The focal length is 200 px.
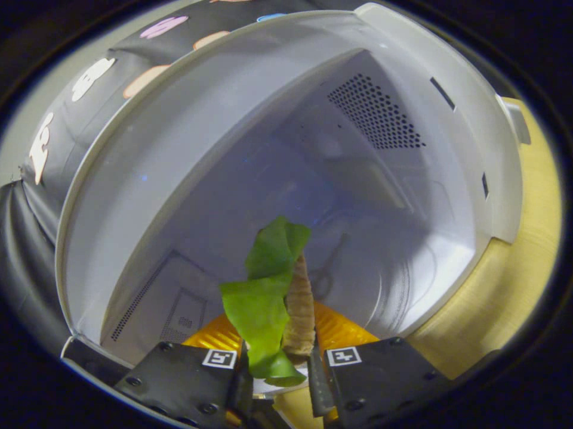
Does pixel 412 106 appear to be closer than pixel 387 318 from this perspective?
Yes

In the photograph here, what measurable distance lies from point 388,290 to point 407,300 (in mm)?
24

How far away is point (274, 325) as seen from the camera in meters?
0.079

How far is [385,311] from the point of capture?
5.49 inches

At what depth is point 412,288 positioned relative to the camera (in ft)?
0.450

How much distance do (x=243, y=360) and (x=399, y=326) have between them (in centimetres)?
14.3

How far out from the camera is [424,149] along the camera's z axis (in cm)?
8.8

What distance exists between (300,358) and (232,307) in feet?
0.156

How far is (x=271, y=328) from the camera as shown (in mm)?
78

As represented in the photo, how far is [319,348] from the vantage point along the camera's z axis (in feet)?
0.238

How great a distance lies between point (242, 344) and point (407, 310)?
0.146 m

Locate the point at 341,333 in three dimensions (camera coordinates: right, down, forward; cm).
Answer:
(3.1, 7.4, 8.3)

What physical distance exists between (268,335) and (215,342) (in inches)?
1.19

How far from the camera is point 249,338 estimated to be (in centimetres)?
7.3

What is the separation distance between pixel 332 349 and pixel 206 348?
0.194 feet

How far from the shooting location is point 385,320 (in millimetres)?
133

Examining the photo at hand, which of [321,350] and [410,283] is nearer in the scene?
[321,350]

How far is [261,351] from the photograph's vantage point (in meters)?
0.069

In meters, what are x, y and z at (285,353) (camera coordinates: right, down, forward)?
(0.001, 0.080, 0.073)

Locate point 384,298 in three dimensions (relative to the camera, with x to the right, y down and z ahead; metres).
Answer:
(0.095, 0.090, 0.149)
